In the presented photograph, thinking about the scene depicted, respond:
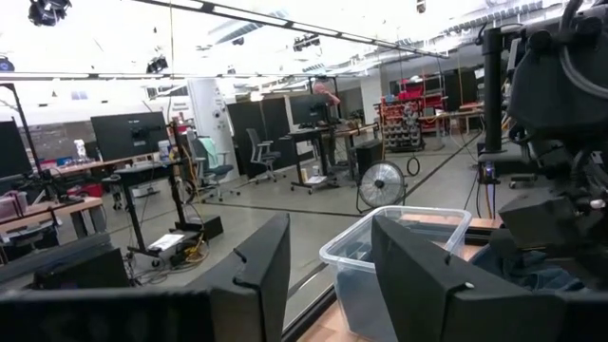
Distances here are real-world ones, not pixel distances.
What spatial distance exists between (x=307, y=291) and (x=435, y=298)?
7.916 ft

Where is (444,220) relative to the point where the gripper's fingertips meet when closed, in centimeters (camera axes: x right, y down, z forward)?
(26.3, 7.5, 50.1)

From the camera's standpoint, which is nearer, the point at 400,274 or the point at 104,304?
the point at 104,304

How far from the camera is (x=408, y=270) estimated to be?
3.00 inches

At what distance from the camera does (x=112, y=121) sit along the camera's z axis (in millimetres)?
2956

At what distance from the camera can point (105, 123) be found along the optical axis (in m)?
2.90

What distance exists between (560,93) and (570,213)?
9.3cm

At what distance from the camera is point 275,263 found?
0.245 ft

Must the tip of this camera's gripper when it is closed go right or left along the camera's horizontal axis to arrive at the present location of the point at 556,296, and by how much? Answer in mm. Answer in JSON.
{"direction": "right", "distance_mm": 21}

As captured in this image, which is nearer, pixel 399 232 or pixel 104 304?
pixel 104 304

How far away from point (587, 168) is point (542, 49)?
3.80 inches

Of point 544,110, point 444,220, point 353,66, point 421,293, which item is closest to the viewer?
point 421,293

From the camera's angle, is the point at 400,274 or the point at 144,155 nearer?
the point at 400,274

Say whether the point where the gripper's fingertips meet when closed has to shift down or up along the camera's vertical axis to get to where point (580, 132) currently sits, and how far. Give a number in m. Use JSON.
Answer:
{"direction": "up", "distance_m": 0.048}

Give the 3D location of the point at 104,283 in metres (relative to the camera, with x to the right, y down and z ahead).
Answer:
(-1.588, 0.860, 2.384)

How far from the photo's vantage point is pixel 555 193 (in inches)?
9.50

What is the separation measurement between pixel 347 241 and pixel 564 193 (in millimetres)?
383

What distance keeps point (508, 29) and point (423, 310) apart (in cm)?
125.2

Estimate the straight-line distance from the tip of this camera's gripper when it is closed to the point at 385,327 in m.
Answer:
0.47

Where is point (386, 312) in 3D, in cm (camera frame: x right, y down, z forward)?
(12.6, 22.0, 48.6)

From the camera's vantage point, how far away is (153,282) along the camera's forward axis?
2.90m

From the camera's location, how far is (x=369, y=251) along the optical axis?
630mm

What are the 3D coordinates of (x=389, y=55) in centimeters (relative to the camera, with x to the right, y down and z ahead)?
(159.2, -226.3, 586.9)

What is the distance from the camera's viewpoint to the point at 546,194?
9.72 inches

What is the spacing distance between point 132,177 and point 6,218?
0.99 meters

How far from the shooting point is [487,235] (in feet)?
2.67

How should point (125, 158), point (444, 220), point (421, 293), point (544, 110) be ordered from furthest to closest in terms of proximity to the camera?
point (125, 158) → point (444, 220) → point (544, 110) → point (421, 293)
